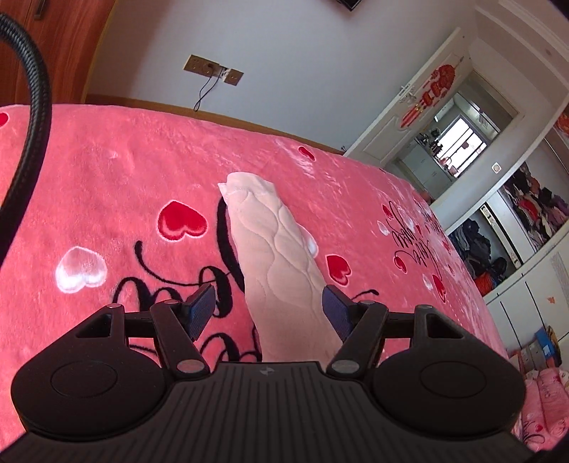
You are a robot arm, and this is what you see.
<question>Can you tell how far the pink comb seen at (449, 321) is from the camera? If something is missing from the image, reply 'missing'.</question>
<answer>missing</answer>
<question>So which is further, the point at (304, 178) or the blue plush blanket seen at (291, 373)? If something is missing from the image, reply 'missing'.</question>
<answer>missing</answer>
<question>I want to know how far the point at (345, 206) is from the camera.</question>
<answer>0.492m</answer>
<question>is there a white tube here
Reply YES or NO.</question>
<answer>NO</answer>
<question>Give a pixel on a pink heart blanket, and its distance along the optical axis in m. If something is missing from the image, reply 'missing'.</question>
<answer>(107, 178), 0.222m</answer>
